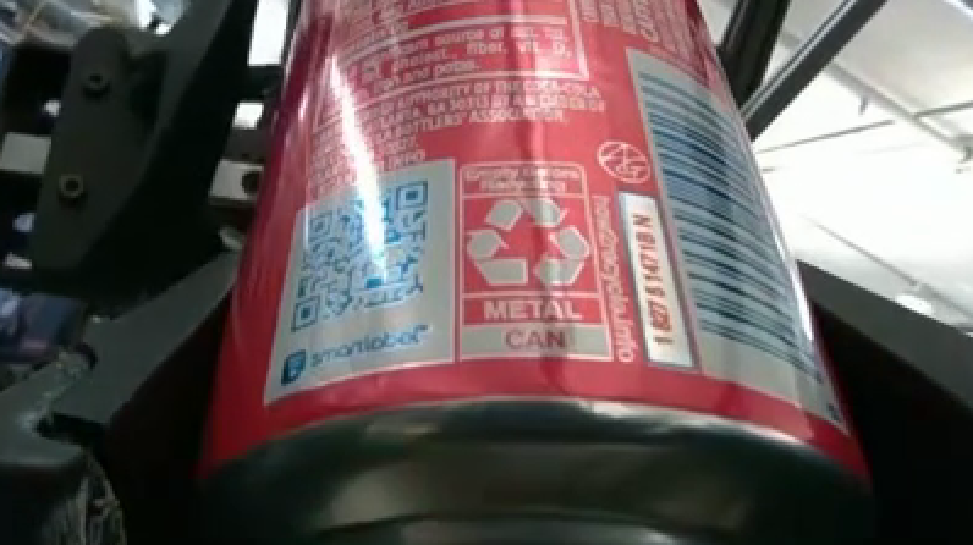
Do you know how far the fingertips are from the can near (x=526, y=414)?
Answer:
That's about 0.049 m.
